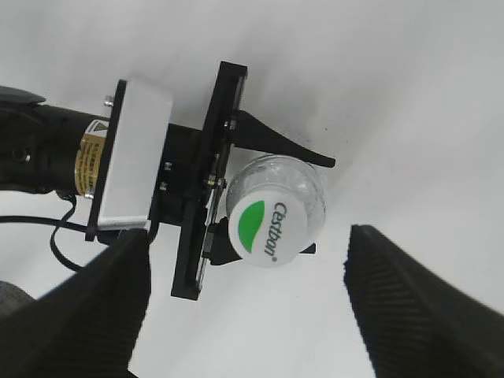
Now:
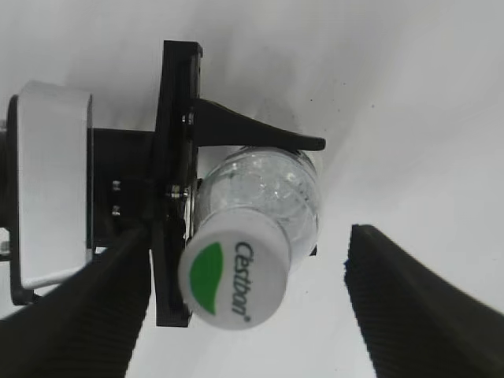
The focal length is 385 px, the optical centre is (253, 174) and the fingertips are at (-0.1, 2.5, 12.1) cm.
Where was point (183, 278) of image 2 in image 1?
[233, 223]
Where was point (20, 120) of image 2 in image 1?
[125, 98]
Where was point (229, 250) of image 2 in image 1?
[270, 207]
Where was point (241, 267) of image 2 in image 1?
[276, 220]
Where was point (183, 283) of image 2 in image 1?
[233, 227]
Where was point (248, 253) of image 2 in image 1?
[283, 211]
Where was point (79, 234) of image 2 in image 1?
[149, 190]
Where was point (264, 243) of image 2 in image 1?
[295, 206]
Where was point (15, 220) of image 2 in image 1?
[105, 171]
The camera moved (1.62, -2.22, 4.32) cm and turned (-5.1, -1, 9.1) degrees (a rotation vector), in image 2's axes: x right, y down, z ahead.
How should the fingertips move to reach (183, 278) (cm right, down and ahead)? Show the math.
In image 1: (233, 223)
Lens distortion: small
Corrected for the turn = (233, 223) rotated by (5.1, 1, -9.1) degrees = (245, 191)
Shift in y = 191 − 278 = -87 px
Pixels from centre = 191 − 174 = 17 px
Depth = (focal length × move down − pixels from centre × move ahead) ÷ shift = (385 × (-2.22) − 17 × 4.32) ÷ (-87) = (-854.7 − 73.44) ÷ (-87) = -928.14 ÷ (-87) = 10.7 cm
Right of the camera = (x − centre x) × depth ÷ focal length = (183 − 253) × 10.7 ÷ 385 = -1.9 cm
Down from the camera = (y − centre y) × depth ÷ focal length = (278 − 174) × 10.7 ÷ 385 = 2.9 cm
From the fingertips = (right, down, depth) − fingertips = (-1.9, 2.9, 10.7) − (-0.1, 2.5, 12.1) = (-1.8, 0.4, -1.4) cm
Between the fingers? yes
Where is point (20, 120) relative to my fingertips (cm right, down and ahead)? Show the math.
In image 1: (125, 98)
Lens distortion: small
Corrected for the turn = (125, 98) rotated by (5.1, 1, -9.1) degrees = (117, 84)
Shift in x = 117 − 20 = 97 px
Pixels from centre = 117 − 253 = -136 px
Depth = (focal length × move right − pixels from centre × move ahead) ÷ shift = (385 × 1.62 − (-136) × 4.32) ÷ 97 = (623.7 − (-587.52)) ÷ 97 = 1211.22 ÷ 97 = 12.5 cm
Right of the camera = (x − centre x) × depth ÷ focal length = (20 − 253) × 12.5 ÷ 385 = -7.6 cm
Down from the camera = (y − centre y) × depth ÷ focal length = (120 − 174) × 12.5 ÷ 385 = -1.8 cm
From the fingertips = (right, down, depth) − fingertips = (-7.6, -1.8, 12.5) − (-0.1, 2.5, 12.1) = (-7.5, -4.3, 0.4) cm
Between the fingers? no
